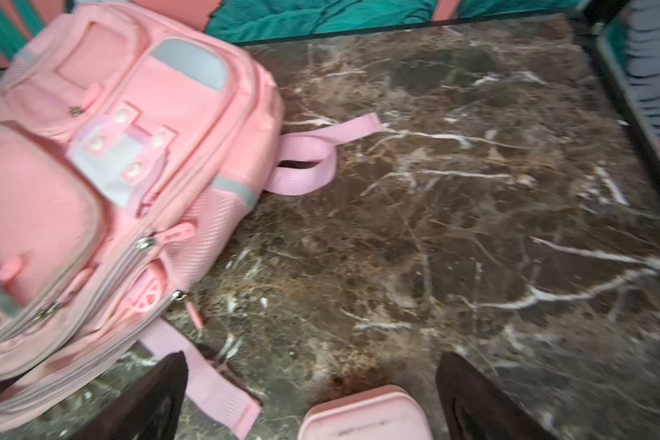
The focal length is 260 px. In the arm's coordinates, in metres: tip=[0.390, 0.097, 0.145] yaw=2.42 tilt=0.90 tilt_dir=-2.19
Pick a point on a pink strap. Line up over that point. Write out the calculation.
Pink strap: at (306, 146)
Going straight down, the gripper lands at: (328, 355)
Offset right in the image ≈ -0.013 m
Offset up in the image ≈ 0.180 m
Image right, in the arm's axes = (cos(yaw), sin(yaw)) = (cos(2.42), sin(2.42)) = (-0.751, 0.661)
Image up, in the arm's axes = (-sin(yaw), cos(yaw)) = (-0.661, -0.751)
Move = offset right · image right + offset up · image up = -0.013 · (-0.751, 0.661) + 0.180 · (-0.661, -0.751) = (-0.109, -0.144) m
Goal = tip + move = (0.390, 0.097) + (-0.109, -0.144) = (0.281, -0.047) m
Length of the move = √((-0.109)² + (-0.144)²) = 0.181 m
Lined up already (within 0.02 m)? 0.181 ≥ 0.02, so no
